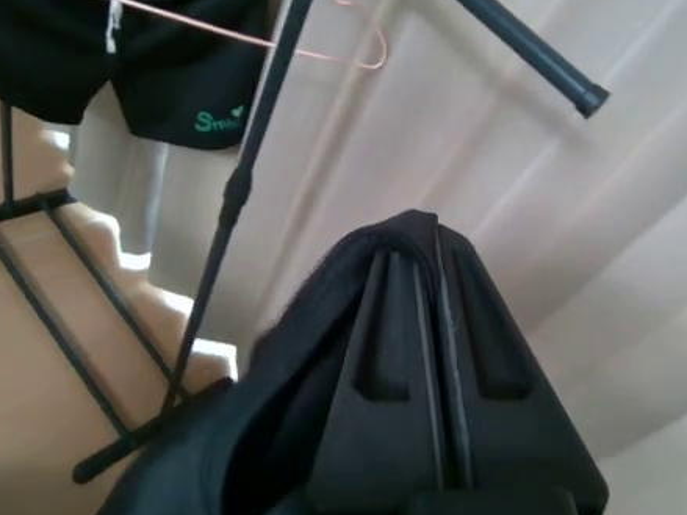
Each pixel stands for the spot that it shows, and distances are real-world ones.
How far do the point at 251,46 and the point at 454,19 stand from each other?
38.3 cm

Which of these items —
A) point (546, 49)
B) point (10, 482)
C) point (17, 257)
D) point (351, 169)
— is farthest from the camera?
point (17, 257)

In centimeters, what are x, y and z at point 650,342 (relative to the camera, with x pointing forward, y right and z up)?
(57.8, 36.9, -10.2)

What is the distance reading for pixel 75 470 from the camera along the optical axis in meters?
1.133

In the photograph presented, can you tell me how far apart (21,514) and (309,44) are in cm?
106.7

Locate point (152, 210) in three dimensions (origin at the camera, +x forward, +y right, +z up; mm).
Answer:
(1378, -497, 124)

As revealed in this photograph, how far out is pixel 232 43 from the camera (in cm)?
85.3

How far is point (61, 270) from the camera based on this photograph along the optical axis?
1.427 metres

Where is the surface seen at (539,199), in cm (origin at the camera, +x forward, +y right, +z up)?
(61.2, 24.3, 7.2)

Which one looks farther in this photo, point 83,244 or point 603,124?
point 83,244

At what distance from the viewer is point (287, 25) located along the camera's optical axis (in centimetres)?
54.0

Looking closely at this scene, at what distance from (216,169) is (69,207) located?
684 mm

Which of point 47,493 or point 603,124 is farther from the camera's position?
point 47,493

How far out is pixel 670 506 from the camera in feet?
2.074

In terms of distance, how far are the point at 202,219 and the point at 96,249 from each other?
46.0 cm

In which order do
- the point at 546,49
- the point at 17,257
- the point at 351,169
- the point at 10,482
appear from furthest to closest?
the point at 17,257
the point at 10,482
the point at 351,169
the point at 546,49

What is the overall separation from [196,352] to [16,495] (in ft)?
1.611

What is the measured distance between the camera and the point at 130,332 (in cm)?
138.8

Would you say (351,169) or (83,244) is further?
(83,244)

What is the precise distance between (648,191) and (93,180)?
1.402m

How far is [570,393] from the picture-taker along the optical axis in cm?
67.9

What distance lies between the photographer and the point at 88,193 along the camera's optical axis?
150.9 cm

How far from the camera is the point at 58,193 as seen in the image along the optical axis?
1549 millimetres
